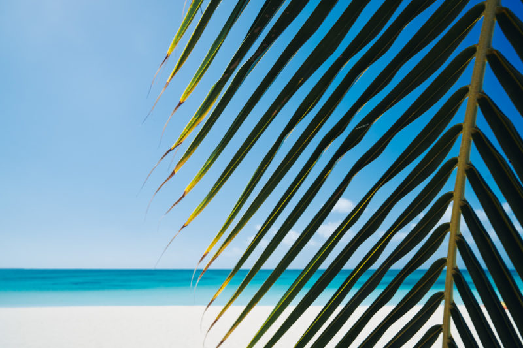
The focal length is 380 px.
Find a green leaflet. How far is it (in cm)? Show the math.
Position in the image: (369, 119)
Opposite edges: (204, 268), (480, 10)
Apparent size = √((480 − 204)² + (268 − 10)²) = 378 px
Real size ≈ 60.0 cm
Distance from the camera = focal length × real size ÷ apparent size = 380 × 60.0 ÷ 378 = 60.3 cm
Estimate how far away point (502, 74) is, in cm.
56.1
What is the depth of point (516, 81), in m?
0.55
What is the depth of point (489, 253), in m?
0.62
